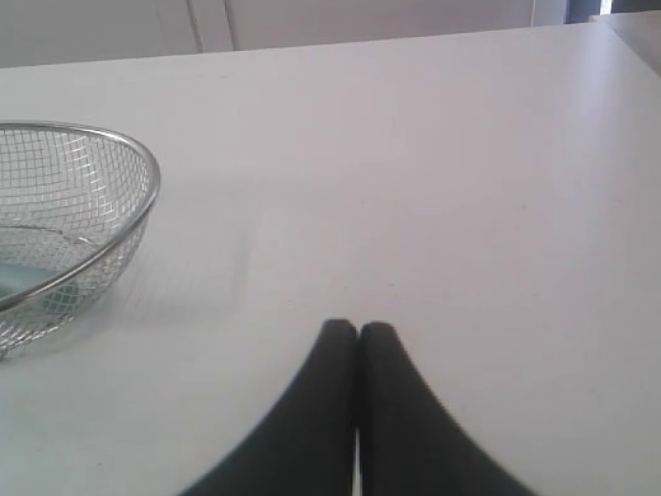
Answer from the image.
- point (x=613, y=478) observed depth: 25.9 cm.
- point (x=338, y=449) camera depth: 7.8 cm.
- farther object (point (x=140, y=257) | point (x=225, y=335)): Point (x=140, y=257).
- farther from viewpoint point (x=487, y=188) vs point (x=525, y=323): Point (x=487, y=188).
- point (x=506, y=244) depth value: 37.7 cm.
